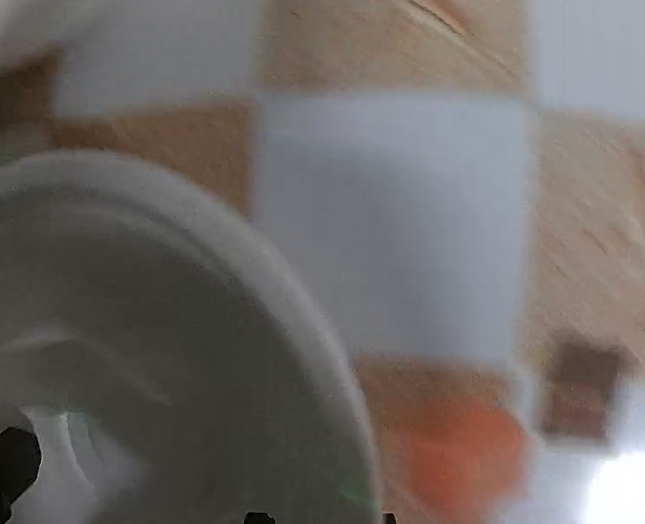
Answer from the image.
What's the distance from my viewpoint to the checkered worktop located at (618, 189)? Answer in a sentence.
=> Judging by eye, the checkered worktop located at (618, 189) is 110 mm from the camera.
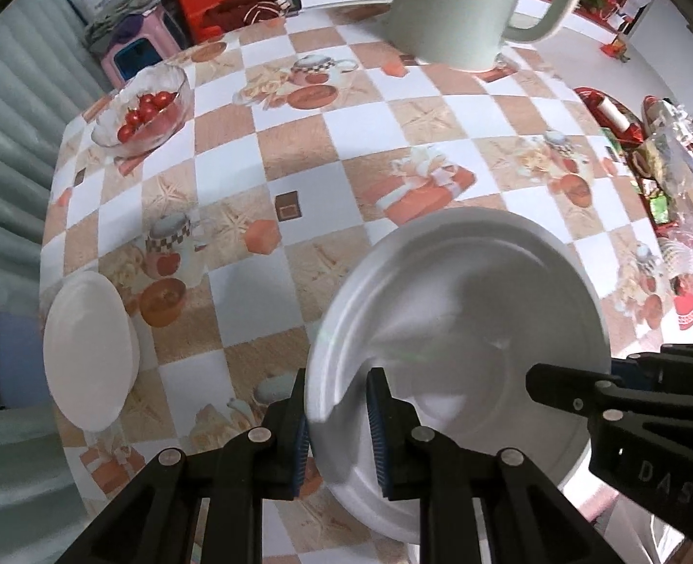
What's the distance from my viewpoint to the white plate located at (463, 321)? Answer in a sentence.
=> Judging by eye, the white plate located at (463, 321) is 147 mm from the camera.
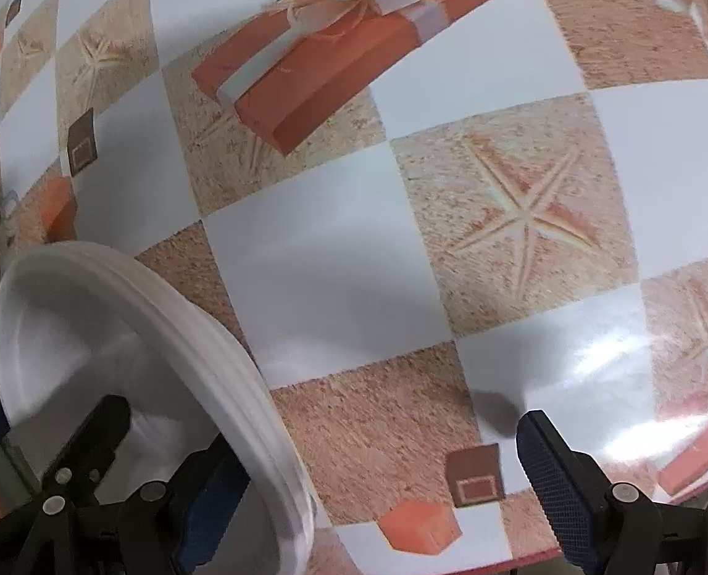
What's the distance from my viewpoint to the checkered tablecloth located at (324, 261)? Answer in a sentence.
=> Judging by eye, the checkered tablecloth located at (324, 261) is 116 mm from the camera.
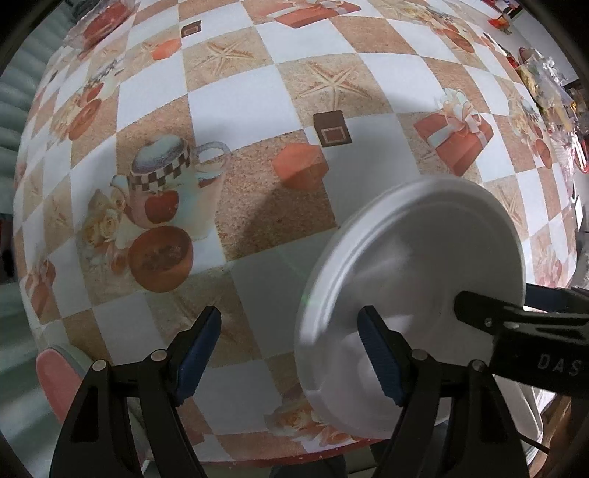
What's the distance from my viewpoint to the point at (200, 405)? Answer in a sentence.
=> Judging by eye, the point at (200, 405) is 140 mm from the camera.
